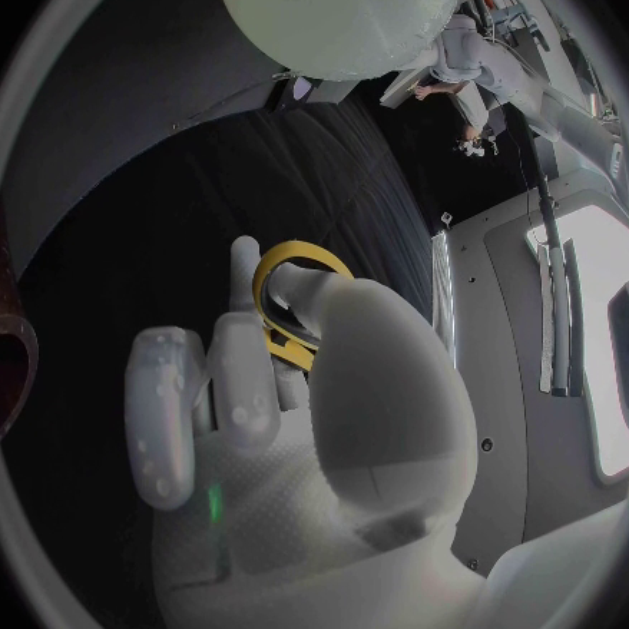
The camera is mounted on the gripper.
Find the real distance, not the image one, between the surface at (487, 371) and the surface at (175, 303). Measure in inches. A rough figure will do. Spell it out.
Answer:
seventy-two inches
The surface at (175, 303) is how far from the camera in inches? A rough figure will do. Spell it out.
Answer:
fifteen inches
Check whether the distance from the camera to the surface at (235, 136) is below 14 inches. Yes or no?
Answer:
no
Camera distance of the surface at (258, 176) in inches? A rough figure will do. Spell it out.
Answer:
twenty-four inches
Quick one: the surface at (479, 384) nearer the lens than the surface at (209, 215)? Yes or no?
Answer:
no
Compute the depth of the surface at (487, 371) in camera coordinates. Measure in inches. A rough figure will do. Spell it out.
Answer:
forty-three inches
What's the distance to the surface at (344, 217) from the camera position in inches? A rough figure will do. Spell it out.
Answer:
thirty-six inches
